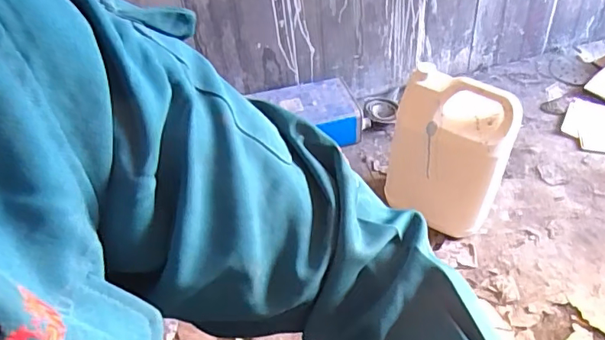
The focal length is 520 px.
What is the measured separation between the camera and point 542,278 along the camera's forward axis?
1000 millimetres

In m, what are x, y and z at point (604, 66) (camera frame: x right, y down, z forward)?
(0.916, -0.316, 1.456)

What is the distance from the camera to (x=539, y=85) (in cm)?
144.8

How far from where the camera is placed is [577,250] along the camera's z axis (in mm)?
1045

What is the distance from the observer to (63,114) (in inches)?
8.45

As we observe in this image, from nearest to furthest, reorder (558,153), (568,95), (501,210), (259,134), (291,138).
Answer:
(259,134), (291,138), (501,210), (558,153), (568,95)

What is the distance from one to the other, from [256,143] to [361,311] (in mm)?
118

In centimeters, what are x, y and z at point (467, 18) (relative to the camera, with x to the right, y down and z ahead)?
(46.5, -42.6, 139.9)

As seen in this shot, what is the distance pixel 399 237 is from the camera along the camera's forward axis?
330 mm

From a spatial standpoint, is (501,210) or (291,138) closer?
(291,138)

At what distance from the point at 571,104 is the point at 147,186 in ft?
4.673

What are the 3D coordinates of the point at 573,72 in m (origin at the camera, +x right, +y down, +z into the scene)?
(0.831, -0.298, 1.487)

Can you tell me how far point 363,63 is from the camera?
4.554ft

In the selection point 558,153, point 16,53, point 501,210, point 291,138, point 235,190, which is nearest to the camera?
point 16,53

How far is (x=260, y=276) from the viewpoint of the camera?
29.2cm

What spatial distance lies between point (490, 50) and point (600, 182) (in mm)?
530

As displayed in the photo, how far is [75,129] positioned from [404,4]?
124.4cm

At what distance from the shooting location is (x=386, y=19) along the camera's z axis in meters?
1.346

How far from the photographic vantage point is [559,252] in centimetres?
104.9

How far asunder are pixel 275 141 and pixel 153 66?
0.293 ft

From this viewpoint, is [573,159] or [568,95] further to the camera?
[568,95]

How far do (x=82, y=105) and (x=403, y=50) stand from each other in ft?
4.221

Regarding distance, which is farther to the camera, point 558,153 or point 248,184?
point 558,153
